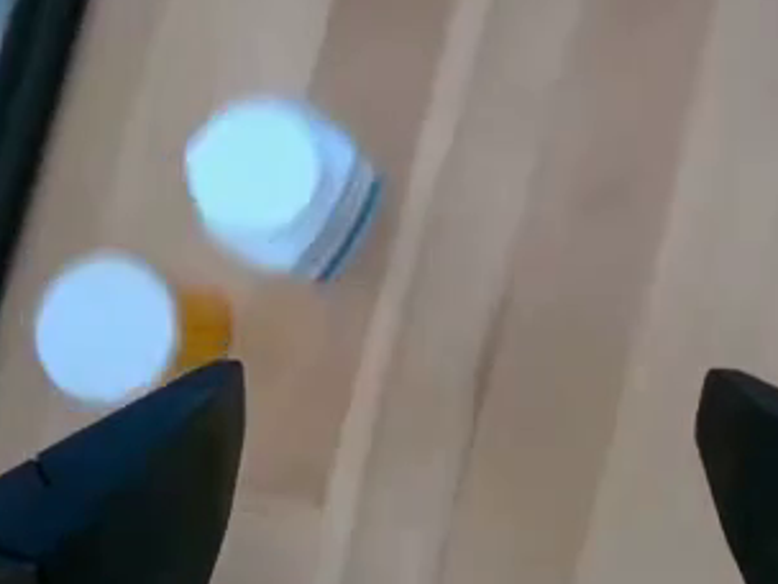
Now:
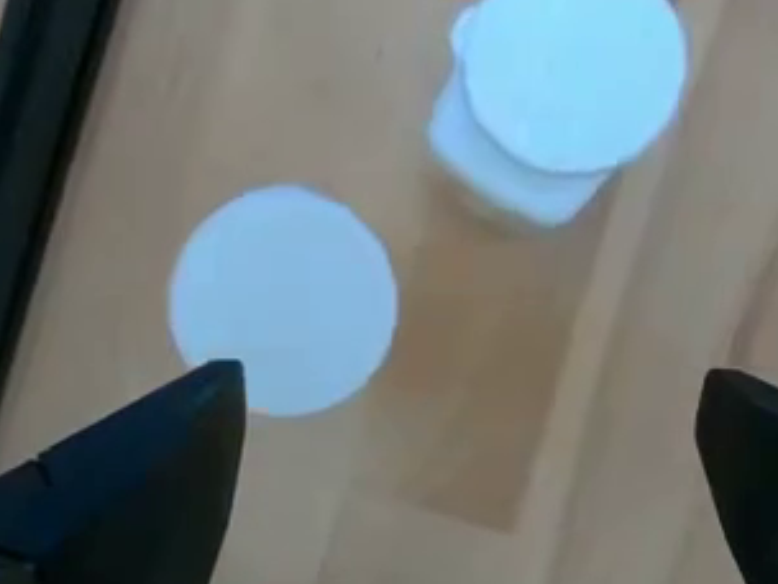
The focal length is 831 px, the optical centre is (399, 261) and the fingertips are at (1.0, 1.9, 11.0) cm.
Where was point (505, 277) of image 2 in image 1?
[306, 319]
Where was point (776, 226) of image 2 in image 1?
[508, 269]
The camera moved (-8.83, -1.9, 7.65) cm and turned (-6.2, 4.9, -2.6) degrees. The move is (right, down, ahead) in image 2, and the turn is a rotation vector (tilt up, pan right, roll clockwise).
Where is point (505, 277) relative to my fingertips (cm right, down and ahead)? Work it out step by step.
Match in image 1: (306, 319)
Lens distortion: small
Corrected for the turn = (306, 319) rotated by (6.2, -4.9, 2.6) degrees = (233, 223)
Parallax in x = 233 - 505 = -272 px
Pixels from centre = 233 - 399 = -166 px
Depth = (focal length * move right - pixels from centre * move ahead) / parallax = (831 * (-8.83) - (-166) * 7.65) / (-272) = (-7337.73 - (-1269.9)) / (-272) = -6067.83 / (-272) = 22.3 cm
Right of the camera = (x - centre x) * depth / focal length = (505 - 399) * 22.3 / 831 = 2.8 cm
Down from the camera = (y - centre y) * depth / focal length = (277 - 261) * 22.3 / 831 = 0.4 cm
From the fingertips = (right, down, depth) - fingertips = (2.8, 0.4, 22.3) - (1.0, 1.9, 11.0) = (1.8, -1.5, 11.3) cm
Between the fingers? no
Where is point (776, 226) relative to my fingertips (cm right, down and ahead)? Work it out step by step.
Match in image 1: (508, 269)
Lens distortion: small
Corrected for the turn = (508, 269) rotated by (6.2, -4.9, 2.6) degrees = (438, 182)
Parallax in x = 438 - 776 = -338 px
Pixels from centre = 438 - 399 = 39 px
Depth = (focal length * move right - pixels from centre * move ahead) / parallax = (831 * (-8.83) - 39 * 7.65) / (-338) = (-7337.73 - 298.35) / (-338) = -7636.08 / (-338) = 22.6 cm
Right of the camera = (x - centre x) * depth / focal length = (776 - 399) * 22.6 / 831 = 10.3 cm
Down from the camera = (y - centre y) * depth / focal length = (226 - 261) * 22.6 / 831 = -1.0 cm
From the fingertips = (right, down, depth) - fingertips = (10.3, -1.0, 22.6) - (1.0, 1.9, 11.0) = (9.3, -2.9, 11.6) cm
Between the fingers? no
